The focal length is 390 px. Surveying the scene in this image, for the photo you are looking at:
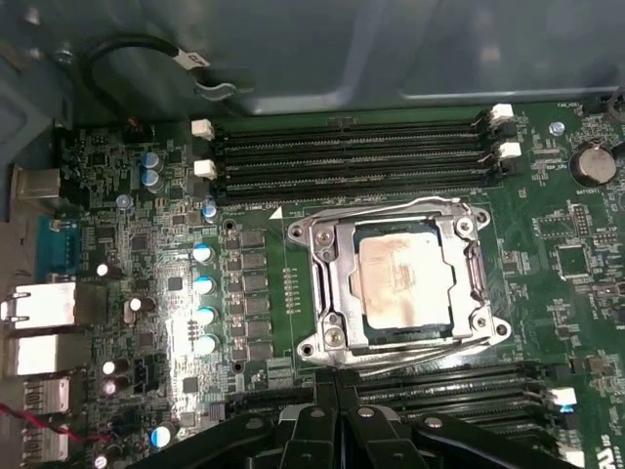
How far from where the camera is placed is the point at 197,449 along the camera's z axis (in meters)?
0.091

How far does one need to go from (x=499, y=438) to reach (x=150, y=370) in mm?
138

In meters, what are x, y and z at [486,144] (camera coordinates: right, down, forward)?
(0.090, -0.049, 0.197)

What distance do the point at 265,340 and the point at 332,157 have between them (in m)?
0.095

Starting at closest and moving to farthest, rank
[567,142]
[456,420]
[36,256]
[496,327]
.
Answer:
1. [456,420]
2. [36,256]
3. [496,327]
4. [567,142]

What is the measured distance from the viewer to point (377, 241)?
0.183 m

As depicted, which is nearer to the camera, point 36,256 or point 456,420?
point 456,420

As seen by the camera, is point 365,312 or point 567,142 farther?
point 567,142

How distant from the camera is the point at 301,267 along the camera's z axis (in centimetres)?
18.7

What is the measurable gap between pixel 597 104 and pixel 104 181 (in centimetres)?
26.5

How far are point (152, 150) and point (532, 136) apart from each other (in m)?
0.201

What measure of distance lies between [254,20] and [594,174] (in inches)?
7.25

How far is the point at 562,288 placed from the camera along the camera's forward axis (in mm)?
193

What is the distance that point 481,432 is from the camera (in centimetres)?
9.9

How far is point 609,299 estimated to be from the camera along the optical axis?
194 millimetres

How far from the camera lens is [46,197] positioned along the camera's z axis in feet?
0.529

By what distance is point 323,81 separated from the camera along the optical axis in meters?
0.185

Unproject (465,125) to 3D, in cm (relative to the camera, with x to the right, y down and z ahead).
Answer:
(8.2, -6.0, 20.3)

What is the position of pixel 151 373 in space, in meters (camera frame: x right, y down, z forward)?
(-0.070, 0.059, 0.170)

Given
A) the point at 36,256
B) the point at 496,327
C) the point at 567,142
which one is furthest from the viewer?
the point at 567,142

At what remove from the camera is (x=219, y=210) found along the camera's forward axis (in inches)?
7.45

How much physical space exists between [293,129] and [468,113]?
0.095 m

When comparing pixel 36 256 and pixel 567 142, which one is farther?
pixel 567 142
